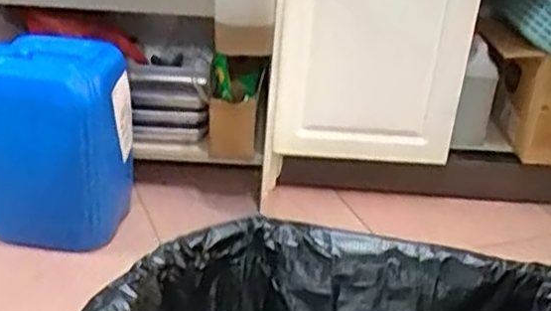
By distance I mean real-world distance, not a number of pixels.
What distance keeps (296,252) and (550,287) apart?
0.572 ft

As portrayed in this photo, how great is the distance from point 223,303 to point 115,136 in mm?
1014

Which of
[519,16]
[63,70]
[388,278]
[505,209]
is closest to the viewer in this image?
[388,278]

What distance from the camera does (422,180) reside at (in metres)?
1.798

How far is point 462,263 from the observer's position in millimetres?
504

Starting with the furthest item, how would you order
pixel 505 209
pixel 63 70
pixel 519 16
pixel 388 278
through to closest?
pixel 505 209 > pixel 519 16 > pixel 63 70 > pixel 388 278

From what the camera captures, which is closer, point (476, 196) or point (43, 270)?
point (43, 270)

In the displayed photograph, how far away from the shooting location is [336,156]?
5.712ft

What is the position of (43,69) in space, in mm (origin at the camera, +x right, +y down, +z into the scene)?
(-471, -175, 1434)

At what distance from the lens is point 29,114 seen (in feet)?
4.730

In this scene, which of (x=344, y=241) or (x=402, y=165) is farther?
(x=402, y=165)

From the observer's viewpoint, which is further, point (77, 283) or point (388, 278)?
point (77, 283)

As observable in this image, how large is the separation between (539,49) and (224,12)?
2.455 ft

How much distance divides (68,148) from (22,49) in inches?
9.84

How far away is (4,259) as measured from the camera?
4.909ft

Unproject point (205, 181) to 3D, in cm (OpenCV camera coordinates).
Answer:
(-17.2, 6.3, 173.6)

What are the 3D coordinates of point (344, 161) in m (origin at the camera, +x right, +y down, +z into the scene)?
(0.165, 0.014, 1.721)

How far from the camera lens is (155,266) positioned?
47.2 centimetres

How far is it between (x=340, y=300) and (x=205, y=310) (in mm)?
96

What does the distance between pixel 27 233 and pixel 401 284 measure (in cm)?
118.5

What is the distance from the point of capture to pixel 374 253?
0.511 metres

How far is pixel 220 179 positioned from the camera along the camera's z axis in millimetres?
1751

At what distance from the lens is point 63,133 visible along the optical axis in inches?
56.30
